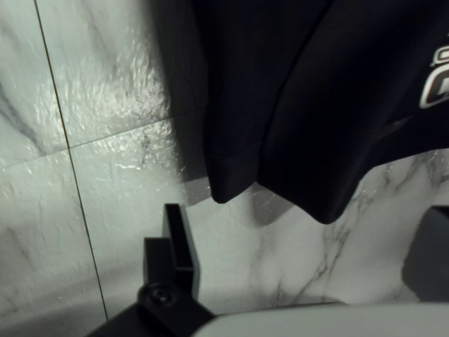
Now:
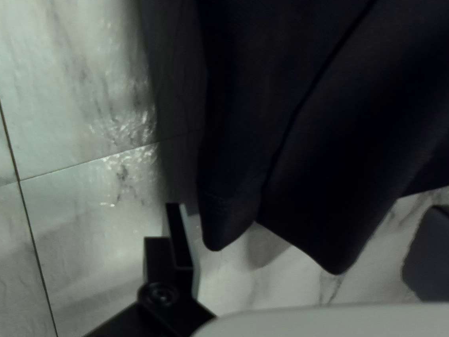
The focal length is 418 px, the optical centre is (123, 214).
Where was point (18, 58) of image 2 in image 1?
[68, 57]
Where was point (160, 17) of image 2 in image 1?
[170, 22]
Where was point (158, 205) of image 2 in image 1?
[174, 168]
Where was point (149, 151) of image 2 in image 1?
[166, 125]
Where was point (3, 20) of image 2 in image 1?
[59, 31]
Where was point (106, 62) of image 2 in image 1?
[131, 58]
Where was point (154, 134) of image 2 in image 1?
[169, 111]
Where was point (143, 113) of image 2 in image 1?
[160, 95]
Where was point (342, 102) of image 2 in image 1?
[317, 80]
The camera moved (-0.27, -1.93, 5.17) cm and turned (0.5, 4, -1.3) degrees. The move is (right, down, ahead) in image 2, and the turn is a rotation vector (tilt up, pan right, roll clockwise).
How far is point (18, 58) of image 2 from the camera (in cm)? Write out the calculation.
Same point in image 1: (68, 57)
Lens distortion: small
Corrected for the turn = (68, 57) rotated by (-0.5, -4, 1.3) degrees = (42, 58)
Disparity in x = 42 - 18 = 24 px
Pixels from centre = 42 - 123 = -81 px
Depth = (focal length * move right - pixels from centre * move ahead) / disparity = (418 * (-0.27) - (-81) * 5.17) / 24 = (-112.86 - (-418.77)) / 24 = 305.91 / 24 = 12.7 cm
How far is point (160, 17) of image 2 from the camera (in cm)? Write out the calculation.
Same point in image 1: (170, 22)
Lens distortion: small
Corrected for the turn = (170, 22) rotated by (-0.5, -4, 1.3) degrees = (145, 28)
Disparity in x = 145 - 160 = -15 px
Pixels from centre = 145 - 123 = 22 px
Depth = (focal length * move right - pixels from centre * move ahead) / disparity = (418 * (-0.27) - 22 * 5.17) / (-15) = (-112.86 - 113.74) / (-15) = -226.6 / (-15) = 15.1 cm
